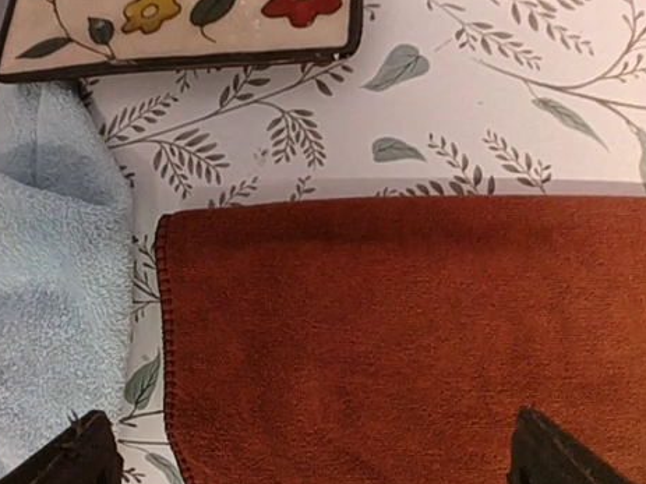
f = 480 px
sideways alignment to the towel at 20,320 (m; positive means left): 0.137
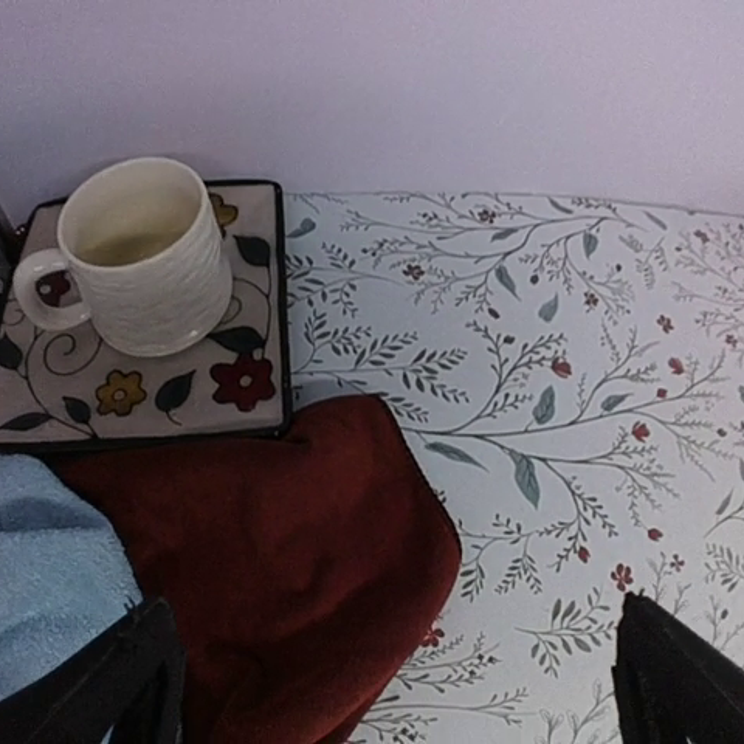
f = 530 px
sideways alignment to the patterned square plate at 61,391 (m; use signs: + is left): 0.214
